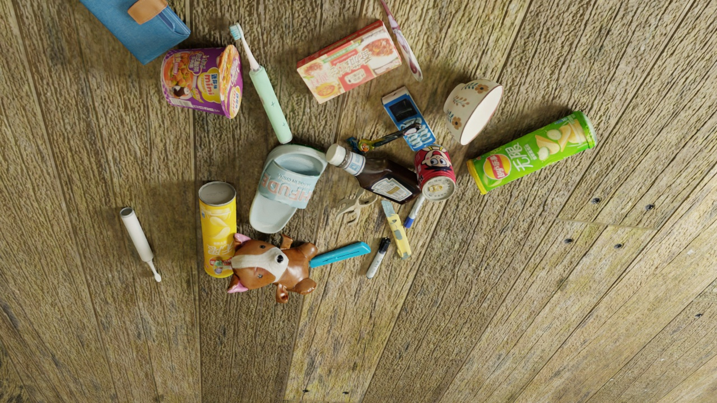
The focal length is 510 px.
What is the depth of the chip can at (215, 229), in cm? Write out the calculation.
Opposite edges: (217, 181), (219, 278)
Real size across the line of sight ~ 19.5 cm
Size in pixels = sqrt((219 - 217)**2 + (278 - 181)**2) = 97 px
Depth = focal length * real size / size in pixels = 510 * 19.5 / 97 = 102.5 cm
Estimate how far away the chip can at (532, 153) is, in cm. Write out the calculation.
Opposite edges: (473, 176), (593, 125)
Real size across the line of sight ~ 23.5 cm
Size in pixels = sqrt((593 - 473)**2 + (176 - 125)**2) = 130 px
Depth = focal length * real size / size in pixels = 510 * 23.5 / 130 = 92.2 cm
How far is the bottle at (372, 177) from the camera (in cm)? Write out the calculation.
Opposite edges: (326, 151), (419, 193)
Real size across the line of sight ~ 18.8 cm
Size in pixels = sqrt((419 - 326)**2 + (193 - 151)**2) = 102 px
Depth = focal length * real size / size in pixels = 510 * 18.8 / 102 = 94.0 cm
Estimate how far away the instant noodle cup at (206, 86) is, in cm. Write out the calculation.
Opposite edges: (160, 81), (242, 81)
Real size across the line of sight ~ 12.6 cm
Size in pixels = 242 - 160 = 82 px
Depth = focal length * real size / size in pixels = 510 * 12.6 / 82 = 78.4 cm
